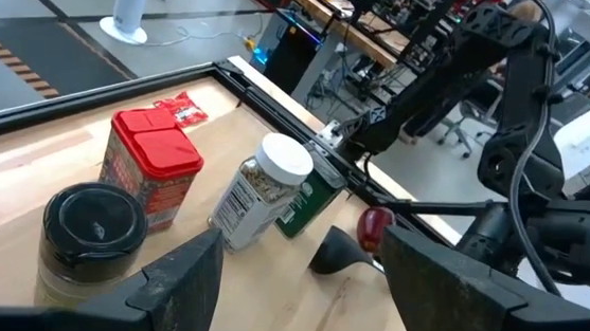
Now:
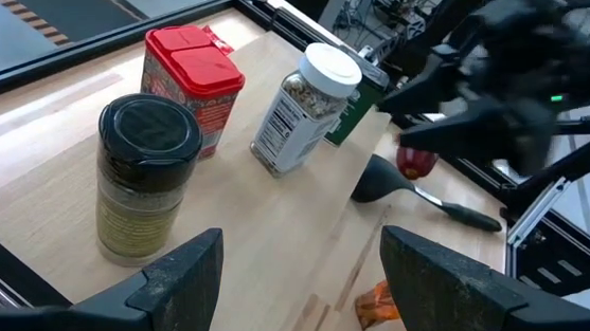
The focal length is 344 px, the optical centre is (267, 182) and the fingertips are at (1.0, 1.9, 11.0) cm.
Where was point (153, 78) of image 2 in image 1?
[115, 154]
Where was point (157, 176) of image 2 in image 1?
[96, 267]
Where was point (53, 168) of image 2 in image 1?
[1, 235]
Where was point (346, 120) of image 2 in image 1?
[299, 214]
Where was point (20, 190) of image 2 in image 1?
out of view
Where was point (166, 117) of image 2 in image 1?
[114, 208]
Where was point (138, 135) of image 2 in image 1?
[81, 227]
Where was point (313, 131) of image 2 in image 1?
[266, 214]
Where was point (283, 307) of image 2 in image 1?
out of view
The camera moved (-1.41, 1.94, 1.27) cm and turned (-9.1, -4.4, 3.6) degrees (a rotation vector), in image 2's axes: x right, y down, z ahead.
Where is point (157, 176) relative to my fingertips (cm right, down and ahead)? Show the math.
In image 1: (96, 267)
Lens distortion: small
With the camera's turn undone = (96, 267) rotated by (9.1, 4.4, -3.6) degrees = (136, 218)
Disparity in y = 218 - 176 = 42 px
Pixels from centre = 218 - 182 = 36 px
Depth = (focal length × move down - pixels from centre × move ahead) / disparity = (344 × 1.94 - 36 × 1.27) / 42 = (667.36 - 45.72) / 42 = 621.64 / 42 = 14.8 cm
Right of the camera = (x - centre x) × depth / focal length = (157 - 267) × 14.8 / 344 = -4.7 cm
Down from the camera = (y - centre y) × depth / focal length = (176 - 182) × 14.8 / 344 = -0.3 cm
Offset = (right, down, depth) - fingertips = (-4.7, -0.3, 14.8) - (1.0, 1.9, 11.0) = (-5.7, -2.2, 3.8) cm
Between the fingers? no
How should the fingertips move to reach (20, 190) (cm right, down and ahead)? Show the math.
In image 1: out of view, so can't triangulate
Depth by eye ≈ 21.3 cm
Right of the camera ≈ -15.5 cm
Down from the camera ≈ 0.5 cm
Offset = (right, down, depth) - fingertips = (-15.5, 0.5, 21.3) - (1.0, 1.9, 11.0) = (-16.5, -1.4, 10.3) cm
Between the fingers? no
